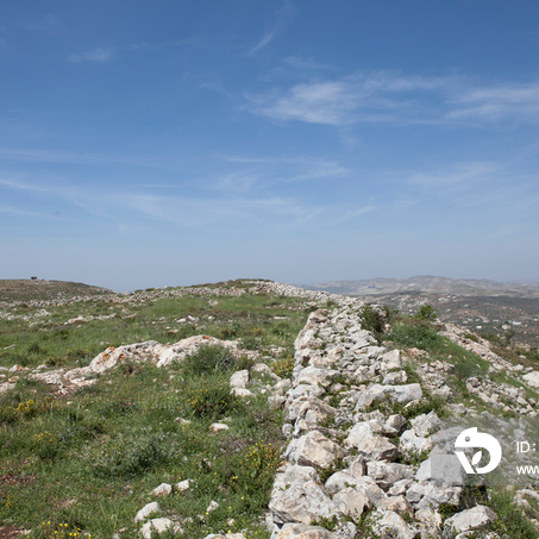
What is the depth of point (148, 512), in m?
5.22
